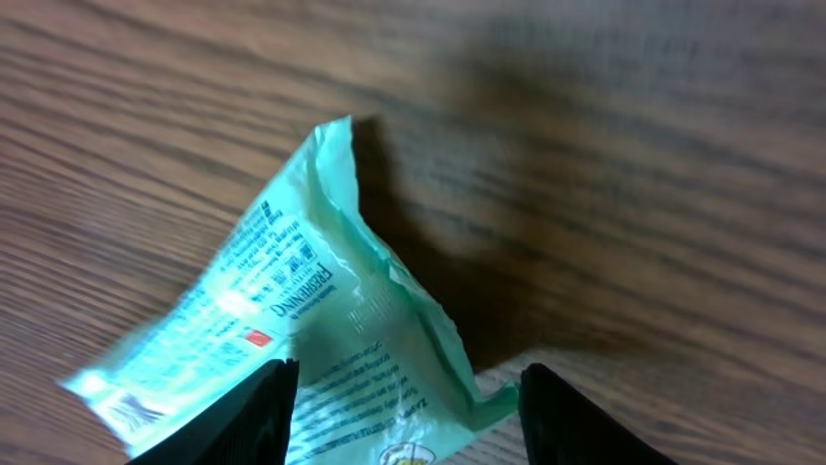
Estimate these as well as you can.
Relative to the gripper, how far over to the left or right is the green packet at (303, 317), in centimeters?
left by 2.5
Should the gripper go up or down in the onboard camera view so it's aimed squarely at the green packet at (303, 317)?
up
Along the approach axis, how far is the green packet at (303, 317) ahead of the jaws, in centimeters? Number only.
0.9
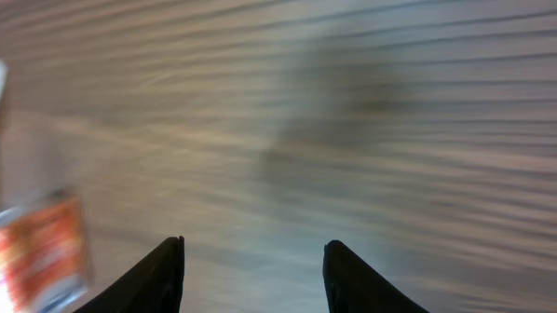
Relative to the gripper, how far over to the left or right is the blurred orange packet at (25, 248), in centimeters?
left by 13.4
Along the approach axis, how far is the blurred orange packet at (25, 248) ahead of the jaws, in centimeters? Number only.
6.0
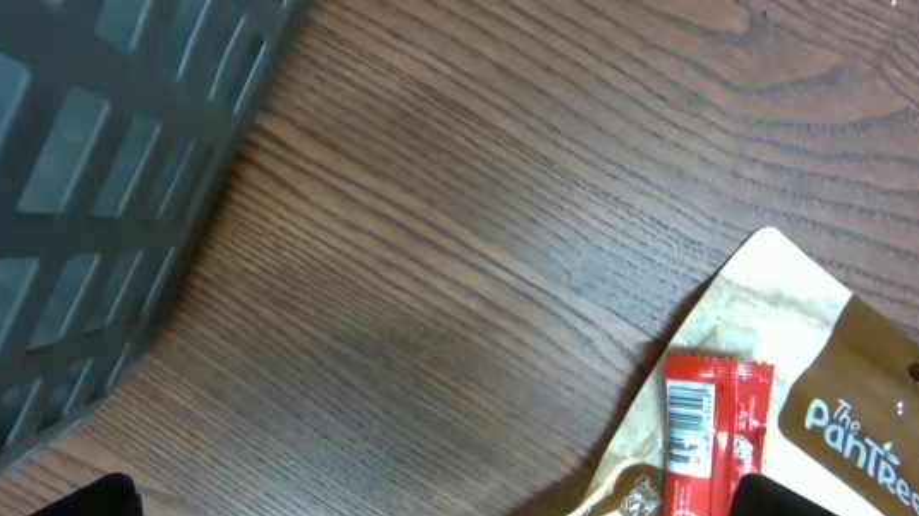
Relative to the gripper, how far over to the left or right is the stick at (698, 463), in centimeters?
right by 9.7
Along the approach axis, how far is the stick at (698, 463) ahead of the jaws, in centimeters? Number only.
8.1
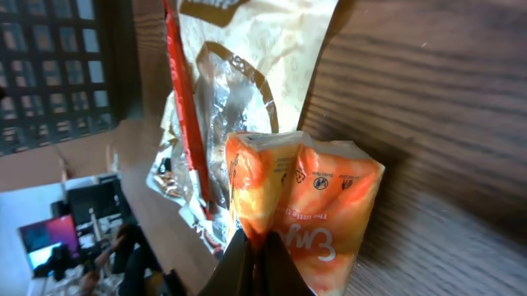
Relative to the gripper, how far over to the left or right is the small orange foil packet at (306, 201), in centimeters?
right by 1.6
